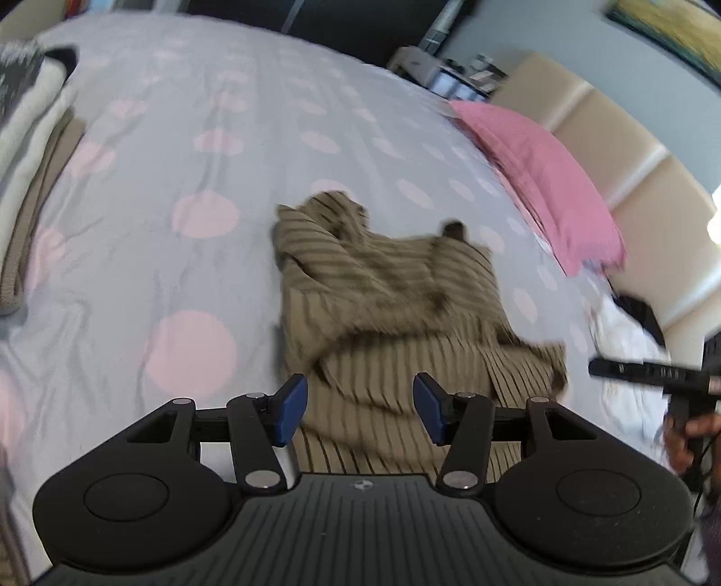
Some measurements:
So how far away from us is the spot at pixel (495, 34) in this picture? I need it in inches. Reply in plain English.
From where the picture was taken, the spot at pixel (495, 34) is about 50.9 inches away.
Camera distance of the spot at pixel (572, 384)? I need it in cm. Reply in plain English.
The estimated depth of the spot at pixel (572, 384) from the camera is 45.4 centimetres.
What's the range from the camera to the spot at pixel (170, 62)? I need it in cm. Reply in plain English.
The camera sees the spot at pixel (170, 62) at a depth of 45.5 centimetres.
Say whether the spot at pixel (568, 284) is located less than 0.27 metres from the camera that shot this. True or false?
false
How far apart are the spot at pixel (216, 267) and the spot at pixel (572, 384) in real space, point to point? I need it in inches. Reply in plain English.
In the real scene, the spot at pixel (216, 267) and the spot at pixel (572, 384) are separated by 20.1 inches, point to point.
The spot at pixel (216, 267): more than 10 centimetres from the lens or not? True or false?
true
